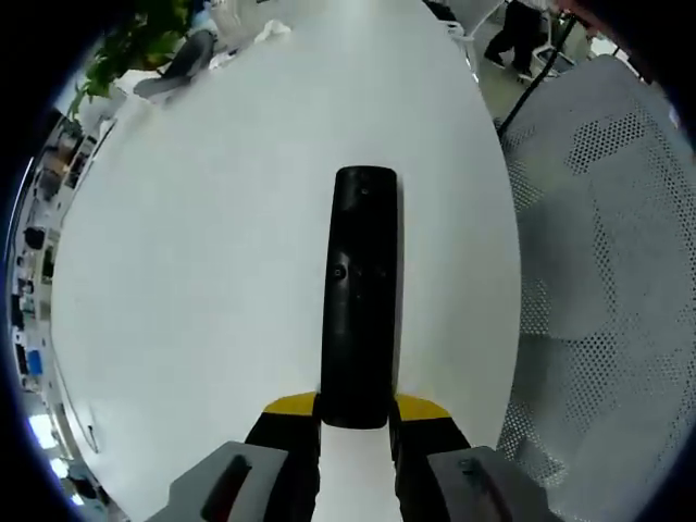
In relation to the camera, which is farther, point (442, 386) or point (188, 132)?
point (188, 132)

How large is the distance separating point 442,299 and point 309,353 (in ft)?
0.276

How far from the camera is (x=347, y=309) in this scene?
0.109 m

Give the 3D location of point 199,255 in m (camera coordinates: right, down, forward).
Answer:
(-0.121, -0.019, 0.142)

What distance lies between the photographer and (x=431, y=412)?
0.081 m

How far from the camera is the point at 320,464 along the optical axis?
0.384ft

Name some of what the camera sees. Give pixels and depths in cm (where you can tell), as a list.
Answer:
- smooth white oval table (196,284): 13.9 cm
- grey perforated mesh chair (608,272)

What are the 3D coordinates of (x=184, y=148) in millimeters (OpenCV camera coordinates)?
(-191, -144, 163)

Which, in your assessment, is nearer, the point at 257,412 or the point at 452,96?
the point at 257,412

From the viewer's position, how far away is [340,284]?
11.0 cm

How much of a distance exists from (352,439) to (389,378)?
5.5 cm

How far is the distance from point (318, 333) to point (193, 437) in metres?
0.158

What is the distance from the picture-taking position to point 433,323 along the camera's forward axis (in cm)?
12.7

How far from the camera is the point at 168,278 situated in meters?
0.142

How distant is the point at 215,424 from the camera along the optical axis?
0.124 meters

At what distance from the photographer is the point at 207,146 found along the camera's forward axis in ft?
0.522

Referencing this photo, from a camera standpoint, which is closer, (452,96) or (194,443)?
(194,443)

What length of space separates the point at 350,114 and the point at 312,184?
0.244 ft
